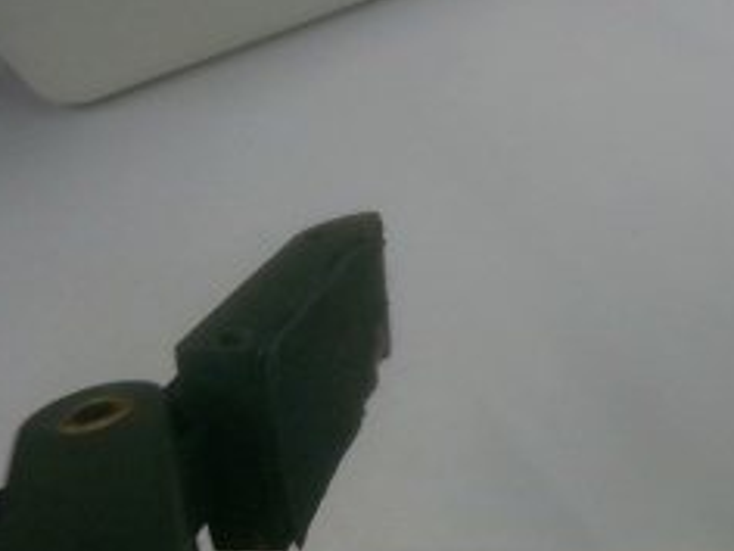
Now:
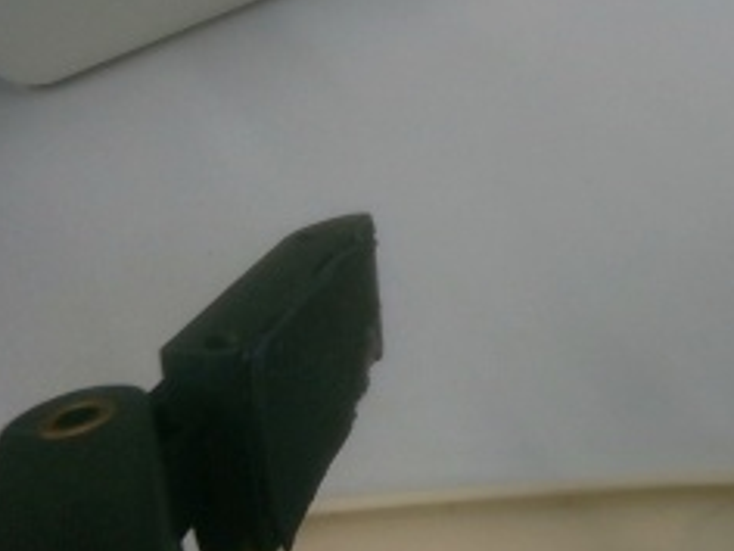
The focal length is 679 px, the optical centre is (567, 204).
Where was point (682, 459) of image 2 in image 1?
[729, 538]
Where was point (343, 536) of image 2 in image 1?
out of view
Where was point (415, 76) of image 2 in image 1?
[454, 112]
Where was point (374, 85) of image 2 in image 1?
[413, 120]
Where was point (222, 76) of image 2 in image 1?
[258, 102]
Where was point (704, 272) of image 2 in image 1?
out of view
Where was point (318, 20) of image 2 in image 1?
[357, 48]
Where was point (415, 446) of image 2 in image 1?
[450, 510]
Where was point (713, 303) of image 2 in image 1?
out of view
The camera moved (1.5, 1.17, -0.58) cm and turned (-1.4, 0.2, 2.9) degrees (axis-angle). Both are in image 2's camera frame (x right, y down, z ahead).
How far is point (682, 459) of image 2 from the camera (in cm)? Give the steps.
Match in image 1: (729, 538)
Lens distortion: small
Without the rotation = (729, 538) rotated by (1.4, -0.2, -2.9) degrees = (741, 509)
Disparity in x = 741 - 682 = 59 px
Pixels from centre = 741 - 567 = 174 px
Depth = (focal length * move right - pixels from centre * move ahead) / disparity = (679 * 1.5 - 174 * (-0.58)) / 59 = (1018.5 - (-100.92)) / 59 = 1119.42 / 59 = 19.0 cm
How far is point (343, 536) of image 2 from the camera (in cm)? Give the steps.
Match in image 1: out of view, so can't triangulate
Depth by eye: about 17.7 cm
